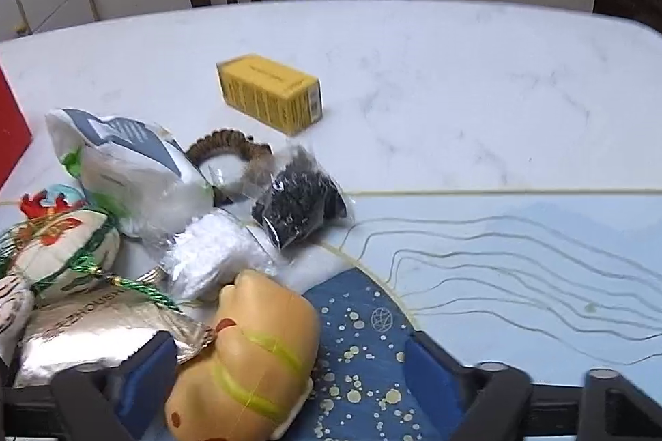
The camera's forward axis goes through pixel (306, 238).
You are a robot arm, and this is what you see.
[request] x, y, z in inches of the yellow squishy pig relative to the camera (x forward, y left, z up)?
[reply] (6.8, 0.5, -2.2)
